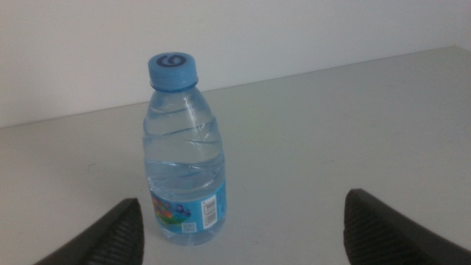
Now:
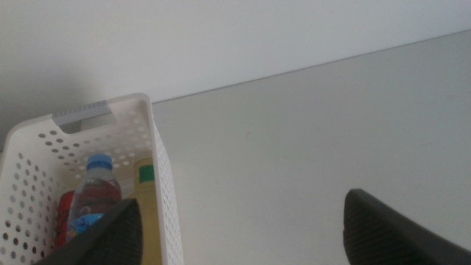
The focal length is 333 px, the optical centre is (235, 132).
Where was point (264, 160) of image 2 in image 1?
[101, 196]
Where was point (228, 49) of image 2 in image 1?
[64, 55]
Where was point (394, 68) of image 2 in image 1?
[275, 98]
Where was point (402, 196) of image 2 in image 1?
[291, 226]
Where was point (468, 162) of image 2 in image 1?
[365, 181]
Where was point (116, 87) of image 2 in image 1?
out of view
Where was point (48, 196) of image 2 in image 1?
out of view
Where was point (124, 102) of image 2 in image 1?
out of view
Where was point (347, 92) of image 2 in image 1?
[223, 118]
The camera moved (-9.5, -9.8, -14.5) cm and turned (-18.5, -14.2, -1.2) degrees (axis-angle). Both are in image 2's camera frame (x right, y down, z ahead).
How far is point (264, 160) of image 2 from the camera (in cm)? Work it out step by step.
In image 1: (101, 196)
Lens distortion: small
Without the rotation = (101, 196) rotated by (18.5, 14.2, 1.2) degrees = (191, 85)
Shift in y = 85 - 160 = -75 px
Pixels from centre = 85 - 132 = -47 px
Depth = (focal length * move down - pixels from centre * move ahead) / shift = (333 * (-9.8) - (-47) * (-14.5)) / (-75) = (-3263.4 - 681.5) / (-75) = -3944.9 / (-75) = 52.6 cm
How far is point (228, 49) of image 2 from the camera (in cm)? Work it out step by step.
In image 1: (64, 55)
Lens distortion: small
Without the rotation = (64, 55) rotated by (18.5, 14.2, 1.2) degrees = (146, -61)
Shift in y = -61 - 49 = -110 px
Pixels from centre = -61 - 132 = -193 px
Depth = (focal length * move down - pixels from centre * move ahead) / shift = (333 * (-9.8) - (-193) * (-14.5)) / (-110) = (-3263.4 - 2798.5) / (-110) = -6061.9 / (-110) = 55.1 cm
